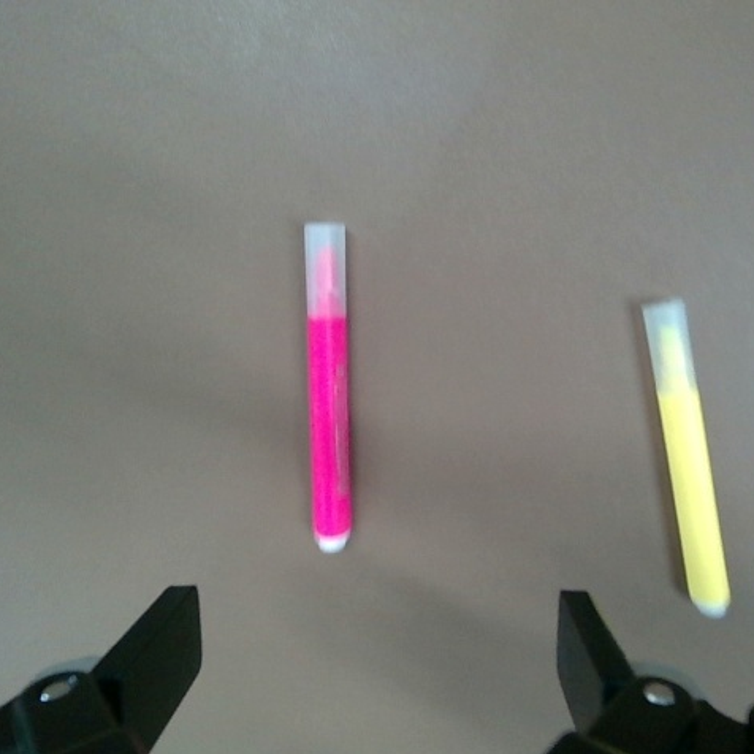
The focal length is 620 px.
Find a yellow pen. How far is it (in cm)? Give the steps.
Pixel: (666, 320)
Opposite edges: (669, 463), (708, 456)
Apparent span = sqrt((708 - 669)**2 + (463 - 456)**2) = 40 px
Real span ~ 1.5 cm
Distance from the camera = focal length * real span / apparent span = 620 * 1.5 / 40 = 23.2 cm
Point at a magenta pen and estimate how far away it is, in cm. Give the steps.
Pixel: (323, 238)
Opposite edges: (324, 223), (332, 551)
Apparent span = sqrt((332 - 324)**2 + (551 - 223)**2) = 328 px
Real span ~ 13.4 cm
Distance from the camera = focal length * real span / apparent span = 620 * 13.4 / 328 = 25.3 cm
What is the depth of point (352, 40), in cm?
22.6
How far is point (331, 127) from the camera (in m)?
0.23
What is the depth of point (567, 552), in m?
0.26
